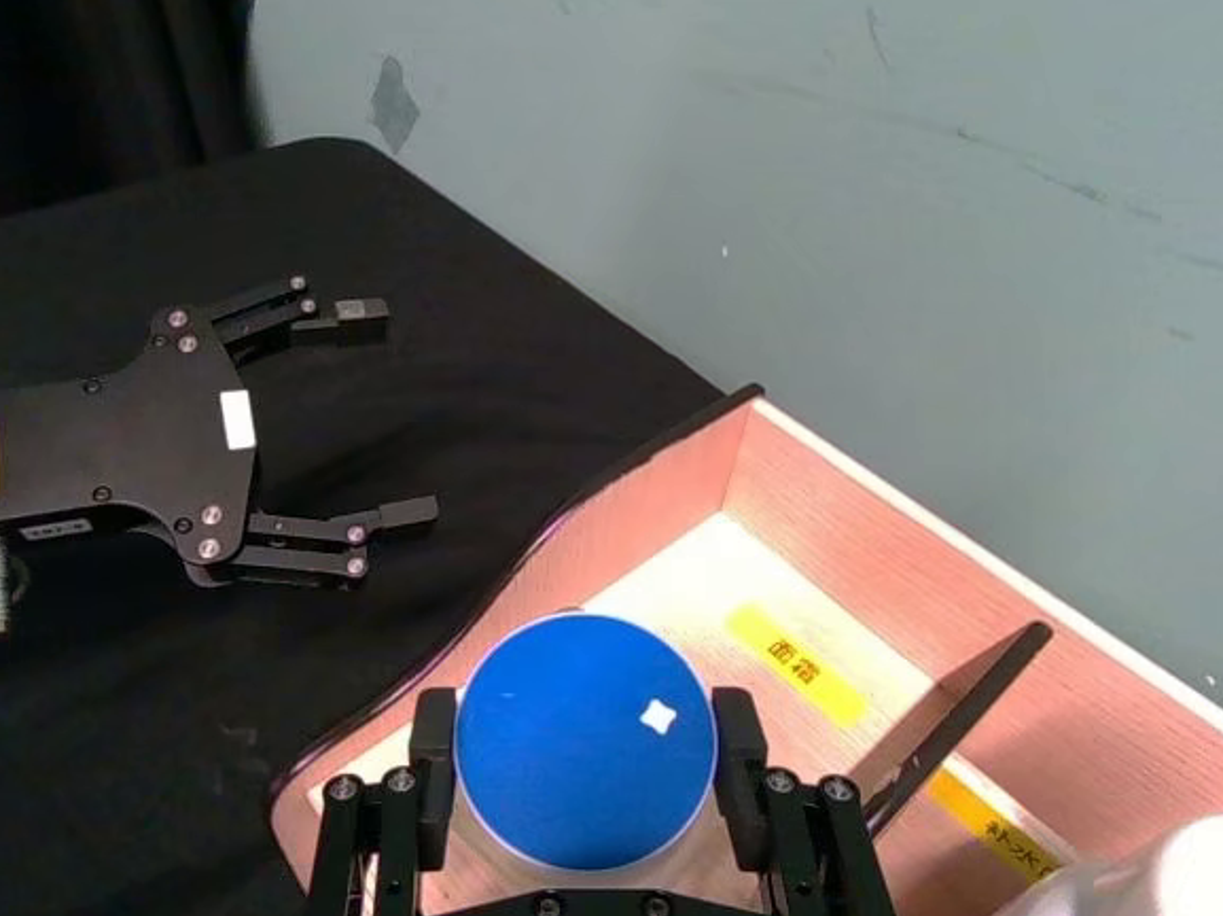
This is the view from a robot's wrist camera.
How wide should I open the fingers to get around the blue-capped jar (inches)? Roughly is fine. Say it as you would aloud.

two inches

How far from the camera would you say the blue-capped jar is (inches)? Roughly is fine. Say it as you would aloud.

six inches

